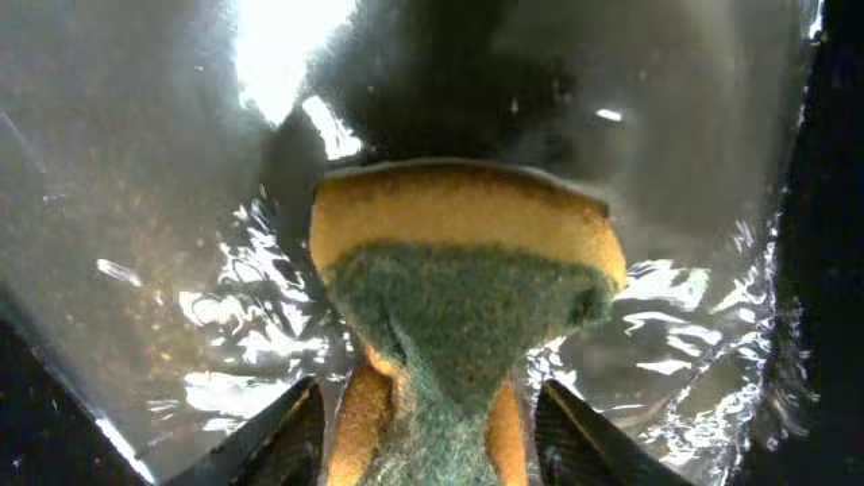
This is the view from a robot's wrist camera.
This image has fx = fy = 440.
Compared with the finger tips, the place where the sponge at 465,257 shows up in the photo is higher.
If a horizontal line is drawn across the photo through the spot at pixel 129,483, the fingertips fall above it.
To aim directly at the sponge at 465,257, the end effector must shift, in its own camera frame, up.
